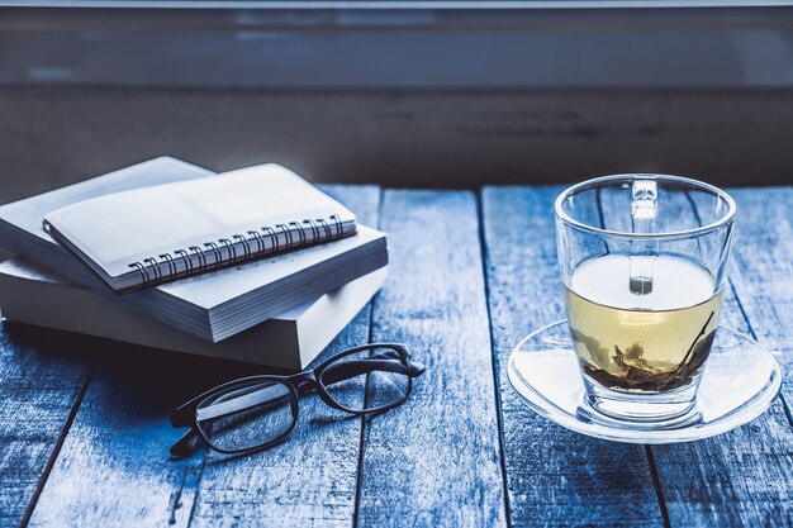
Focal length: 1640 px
i need the depth for the spiral notebook at pixel 198,224
Answer:
35.4 inches.
Find out if the glass tea cup is farther than 13 inches from the camera
Answer:
Yes.
How much distance separates the camera from the eyeglasses?
Answer:
32.9 inches.
Tell me how far it is between the spiral notebook at pixel 198,224 and the eyeglass frame at pixel 294,386.
Answer:
4.8 inches.
i need the depth for the eyeglass frame
Answer:
32.8 inches.
The notebook spiral binding is how far from the camera?
Answer:
34.5 inches.
i need the depth for the glass saucer
Answer:
32.0 inches.
